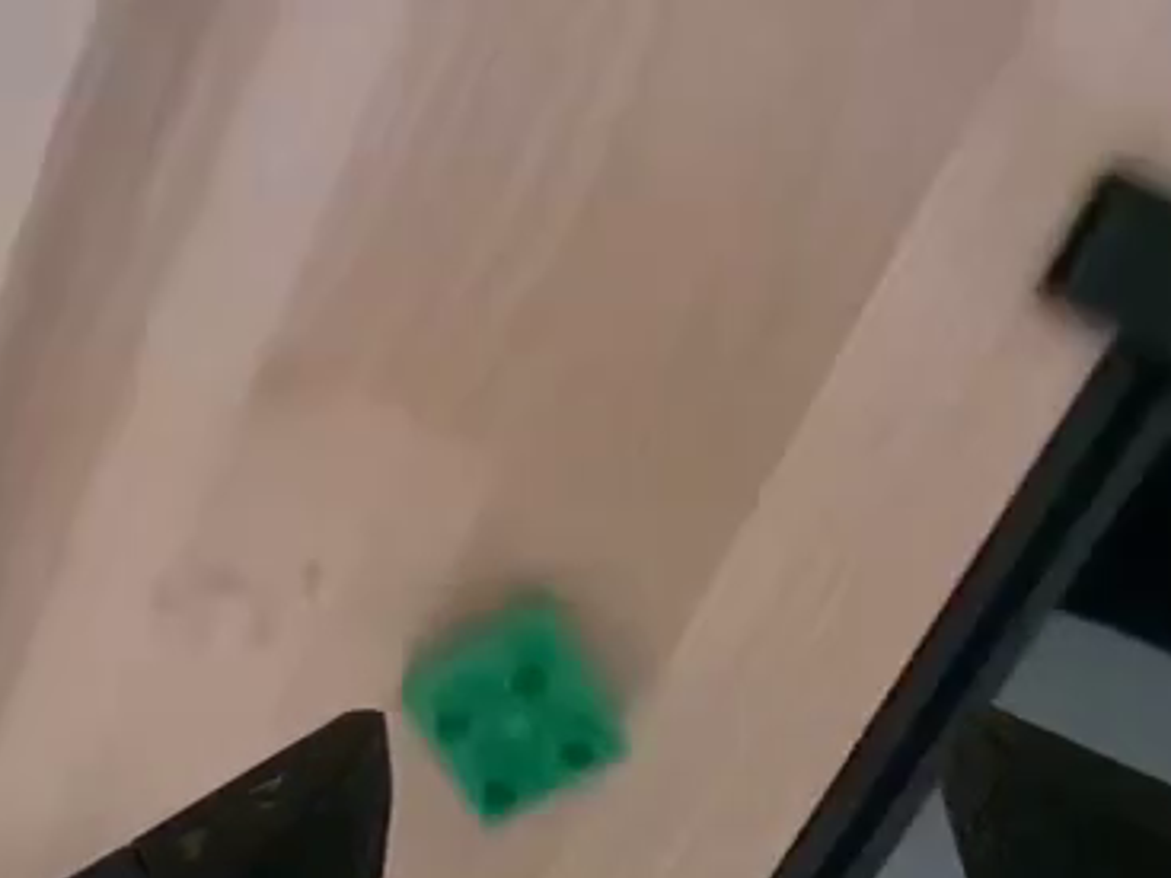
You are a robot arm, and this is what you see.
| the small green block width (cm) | 3.5 |
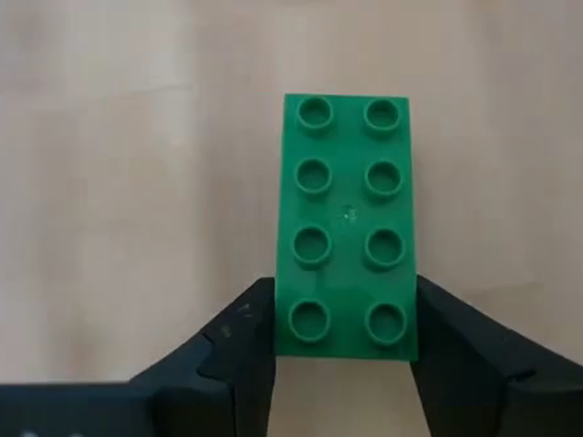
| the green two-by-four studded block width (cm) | 3.0 |
